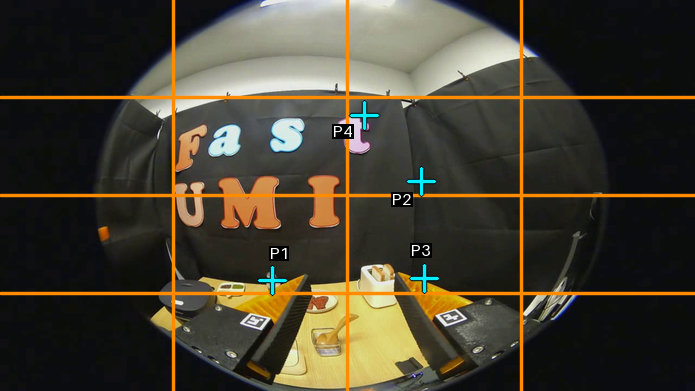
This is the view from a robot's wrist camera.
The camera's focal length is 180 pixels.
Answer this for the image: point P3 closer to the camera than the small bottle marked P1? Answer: No.
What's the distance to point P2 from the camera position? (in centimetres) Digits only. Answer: 97.8
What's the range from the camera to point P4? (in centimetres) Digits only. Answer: 97.9
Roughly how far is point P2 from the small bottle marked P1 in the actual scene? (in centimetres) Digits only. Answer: 99.3
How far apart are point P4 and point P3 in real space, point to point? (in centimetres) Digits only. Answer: 118.6
